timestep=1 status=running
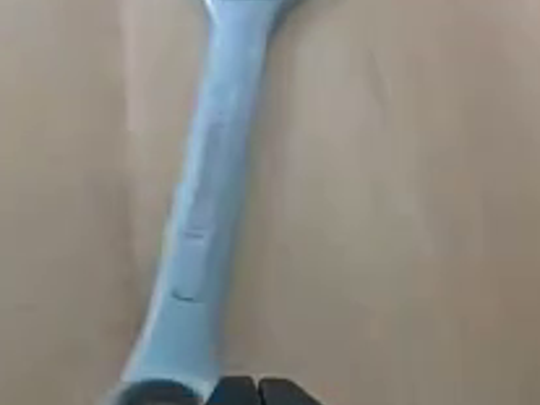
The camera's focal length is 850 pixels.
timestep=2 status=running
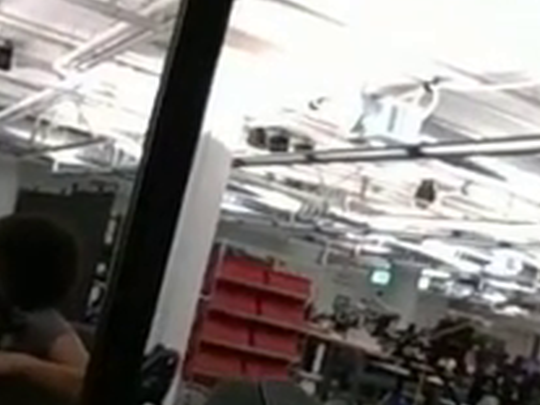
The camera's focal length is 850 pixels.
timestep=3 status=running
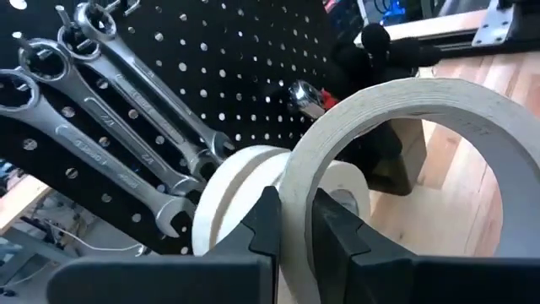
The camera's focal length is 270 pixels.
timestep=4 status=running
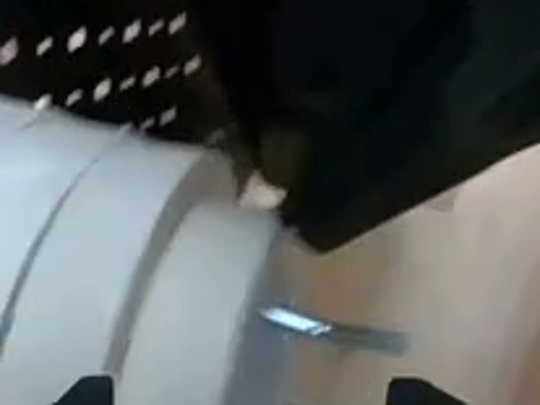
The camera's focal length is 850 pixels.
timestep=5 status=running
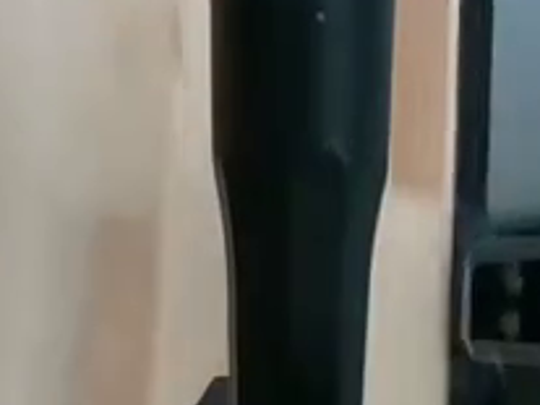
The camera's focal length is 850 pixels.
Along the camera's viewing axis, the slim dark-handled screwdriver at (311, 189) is 6.4 cm out.
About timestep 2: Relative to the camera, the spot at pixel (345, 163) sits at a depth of 548.7 cm.
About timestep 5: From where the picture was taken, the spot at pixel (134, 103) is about 29.1 cm away.
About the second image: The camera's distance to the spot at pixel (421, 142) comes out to 527.8 cm.
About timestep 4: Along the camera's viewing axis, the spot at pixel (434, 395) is 10.0 cm out.
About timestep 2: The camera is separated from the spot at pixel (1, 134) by 511.3 cm.
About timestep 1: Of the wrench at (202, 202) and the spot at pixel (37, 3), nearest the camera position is the wrench at (202, 202).
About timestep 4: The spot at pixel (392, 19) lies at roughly 16.0 cm from the camera.
